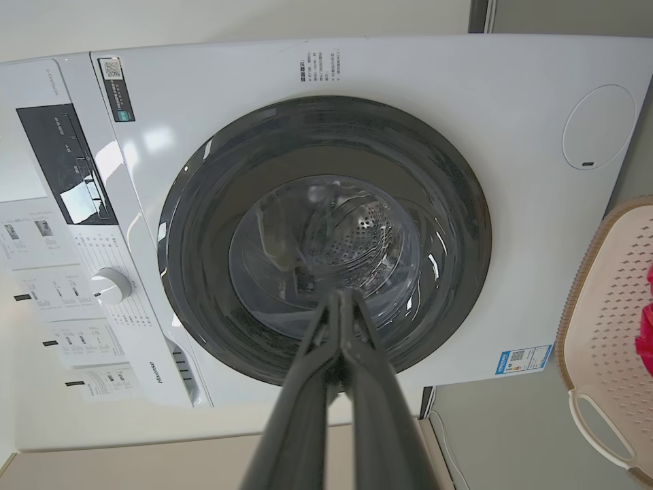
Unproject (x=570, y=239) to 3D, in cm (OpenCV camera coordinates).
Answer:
(41.8, -1.0, 56.0)

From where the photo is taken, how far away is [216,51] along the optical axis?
0.415 m

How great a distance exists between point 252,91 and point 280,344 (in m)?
0.422

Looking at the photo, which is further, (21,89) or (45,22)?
(45,22)

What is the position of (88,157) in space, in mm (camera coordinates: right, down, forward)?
(-338, -123, 489)

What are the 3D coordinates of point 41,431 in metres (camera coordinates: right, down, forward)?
(-1.114, 0.726, 1.242)

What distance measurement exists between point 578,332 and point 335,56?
51.5 cm

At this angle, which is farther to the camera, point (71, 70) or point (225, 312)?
point (225, 312)

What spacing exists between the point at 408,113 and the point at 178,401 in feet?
2.304

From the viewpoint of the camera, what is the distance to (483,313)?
0.616 metres

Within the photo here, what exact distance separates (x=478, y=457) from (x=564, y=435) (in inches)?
23.31

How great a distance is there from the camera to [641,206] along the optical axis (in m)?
0.348

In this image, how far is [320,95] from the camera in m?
0.431

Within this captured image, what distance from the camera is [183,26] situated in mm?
716

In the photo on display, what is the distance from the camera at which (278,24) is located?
0.749 metres

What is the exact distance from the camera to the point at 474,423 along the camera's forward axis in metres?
1.193

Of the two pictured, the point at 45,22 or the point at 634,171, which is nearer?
the point at 634,171

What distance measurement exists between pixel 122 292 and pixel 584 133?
0.768m

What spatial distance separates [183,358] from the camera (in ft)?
2.134

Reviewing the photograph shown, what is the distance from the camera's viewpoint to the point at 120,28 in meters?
0.704

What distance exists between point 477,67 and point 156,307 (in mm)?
620
